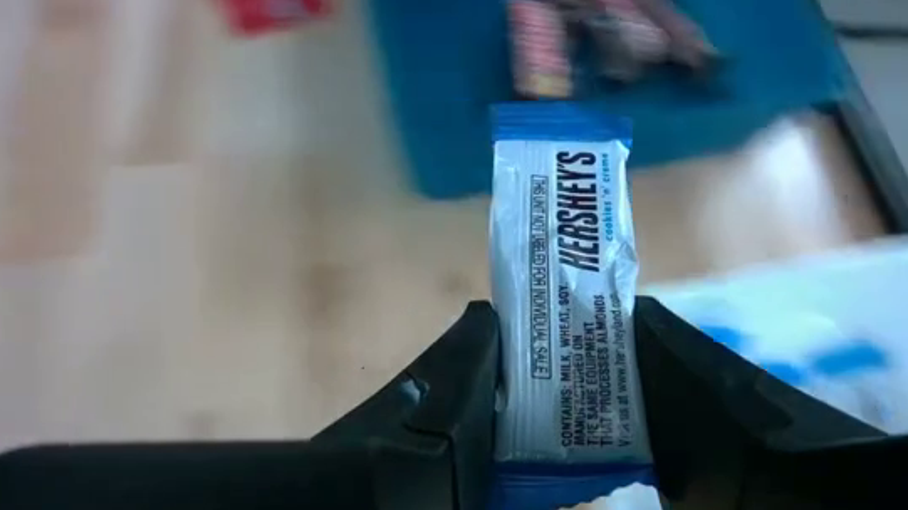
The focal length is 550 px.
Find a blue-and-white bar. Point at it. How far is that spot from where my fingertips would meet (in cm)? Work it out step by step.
Where the fingertips would meet: pixel (576, 332), depth: about 10.9 cm
Blue-and-white bar: pixel (561, 317), depth: about 9.5 cm
Ahead = object depth - fingertip depth = 9.5 - 10.9 = -1.4 cm
Right of the fingertips: about -0.4 cm
Down from the fingertips: about -0.5 cm
Distance = sqrt(ahead^2 + right^2 + down^2) = sqrt((-1.4)^2 + (-0.4)^2 + (-0.5)^2) = 1.5 cm
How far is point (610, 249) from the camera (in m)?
0.103
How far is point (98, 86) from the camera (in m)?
0.287
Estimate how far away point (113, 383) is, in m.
0.232
